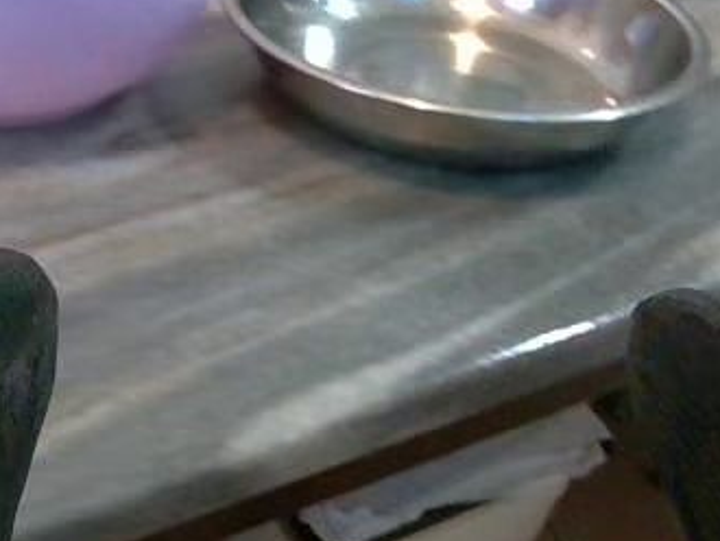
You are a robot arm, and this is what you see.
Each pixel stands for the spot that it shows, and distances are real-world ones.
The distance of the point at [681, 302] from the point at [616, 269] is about 0.151 metres.
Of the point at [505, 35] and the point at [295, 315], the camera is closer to the point at [295, 315].
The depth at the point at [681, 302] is 0.096 metres.
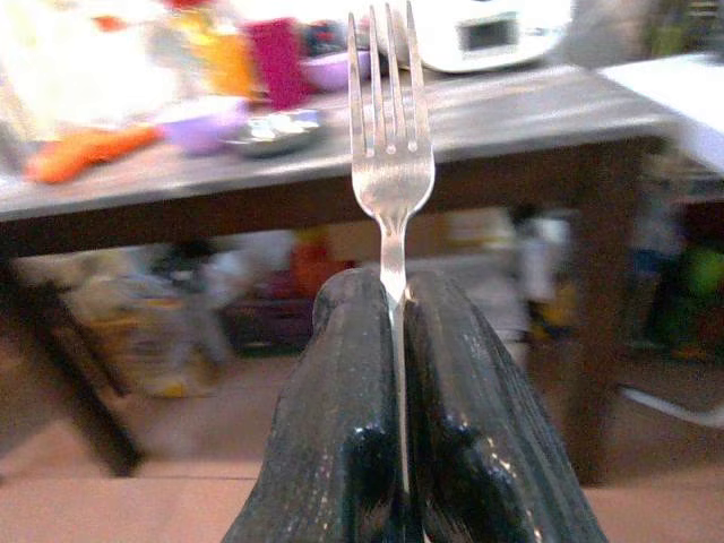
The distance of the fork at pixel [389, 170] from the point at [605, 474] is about 0.985 metres.
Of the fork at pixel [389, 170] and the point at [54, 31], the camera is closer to the fork at pixel [389, 170].
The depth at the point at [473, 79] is 0.813 metres.
